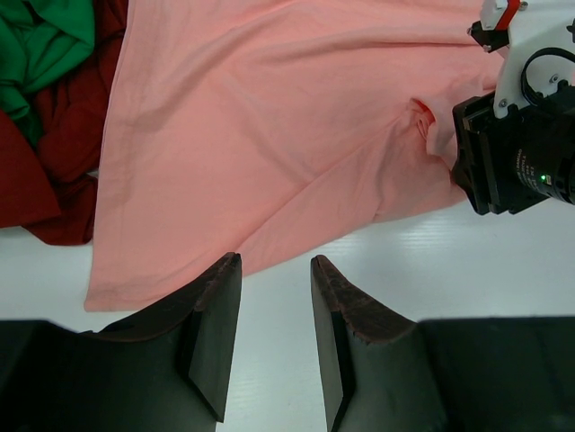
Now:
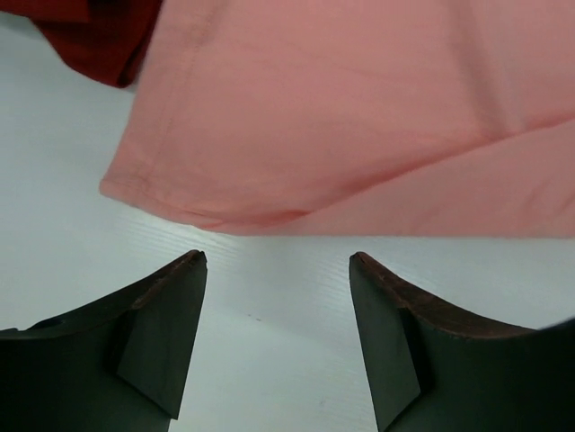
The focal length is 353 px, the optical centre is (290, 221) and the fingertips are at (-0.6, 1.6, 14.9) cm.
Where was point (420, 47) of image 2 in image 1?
[244, 159]
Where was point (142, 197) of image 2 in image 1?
[114, 302]
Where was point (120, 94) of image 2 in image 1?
[85, 247]
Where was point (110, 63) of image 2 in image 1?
[76, 232]
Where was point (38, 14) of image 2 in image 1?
[25, 221]
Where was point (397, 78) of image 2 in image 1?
[239, 178]
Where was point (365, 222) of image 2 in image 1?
[252, 263]
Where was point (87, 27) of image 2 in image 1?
[57, 218]
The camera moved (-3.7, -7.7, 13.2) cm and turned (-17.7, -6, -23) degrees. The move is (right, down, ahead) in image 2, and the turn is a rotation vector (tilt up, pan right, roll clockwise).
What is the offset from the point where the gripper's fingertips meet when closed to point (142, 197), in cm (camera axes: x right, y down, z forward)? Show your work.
In image 1: (114, 302)
Lens distortion: small
Without the rotation = (114, 302) rotated by (17.7, 6, 23) degrees = (161, 128)
Parallax in y = 128 − 197 = -69 px
Pixels from centre = 128 − 221 = -93 px
Depth = (focal length × move down − pixels from centre × move ahead) ÷ parallax = (353 × (-7.7) − (-93) × 13.2) ÷ (-69) = (-2718.1 − (-1227.6)) ÷ (-69) = -1490.5 ÷ (-69) = 21.6 cm
Right of the camera = (x − centre x) × depth ÷ focal length = (142 − 290) × 21.6 ÷ 353 = -9.1 cm
Down from the camera = (y − centre y) × depth ÷ focal length = (197 − 221) × 21.6 ÷ 353 = -1.5 cm
From the fingertips = (right, down, depth) − fingertips = (-9.1, -1.5, 21.6) − (-0.6, 1.6, 14.9) = (-8.5, -3.1, 6.7) cm
Would closing now pinch that exact spot? no
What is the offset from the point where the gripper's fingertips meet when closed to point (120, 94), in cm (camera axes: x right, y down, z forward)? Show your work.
In image 1: (85, 247)
Lens distortion: small
Without the rotation = (85, 247) rotated by (17.7, 6, 23) degrees = (149, 64)
Parallax in y = 64 − 94 = -30 px
Pixels from centre = 64 − 221 = -157 px
Depth = (focal length × move down − pixels from centre × move ahead) ÷ parallax = (353 × (-7.7) − (-157) × 13.2) ÷ (-30) = (-2718.1 − (-2072.4)) ÷ (-30) = -645.7 ÷ (-30) = 21.5 cm
Right of the camera = (x − centre x) × depth ÷ focal length = (120 − 290) × 21.5 ÷ 353 = -10.4 cm
Down from the camera = (y − centre y) × depth ÷ focal length = (94 − 221) × 21.5 ÷ 353 = -7.7 cm
From the fingertips = (right, down, depth) − fingertips = (-10.4, -7.7, 21.5) − (-0.6, 1.6, 14.9) = (-9.8, -9.3, 6.6) cm
Would closing now pinch that exact spot? no
